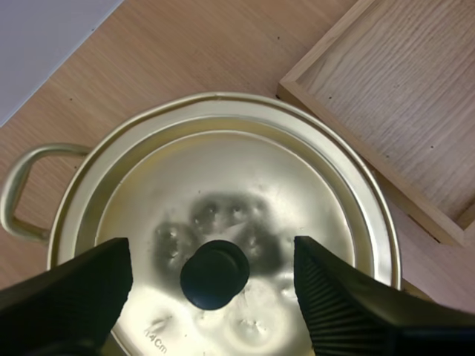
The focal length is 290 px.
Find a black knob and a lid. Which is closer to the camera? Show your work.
Black knob: pixel (215, 274), depth ≈ 11.2 cm
Lid: pixel (241, 170), depth ≈ 14.5 cm
Depths: 11.2 < 14.5
Answer: black knob
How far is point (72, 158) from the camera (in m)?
0.225
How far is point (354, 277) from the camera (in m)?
0.077
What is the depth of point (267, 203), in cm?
14.1
